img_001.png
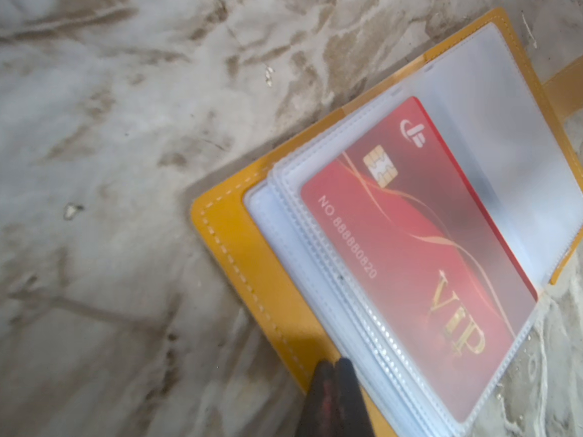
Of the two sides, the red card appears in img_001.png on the right.
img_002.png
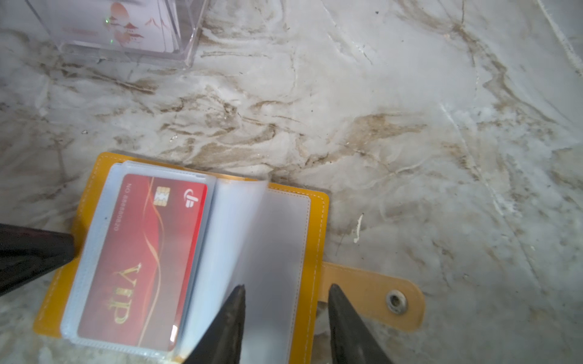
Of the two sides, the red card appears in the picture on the left.
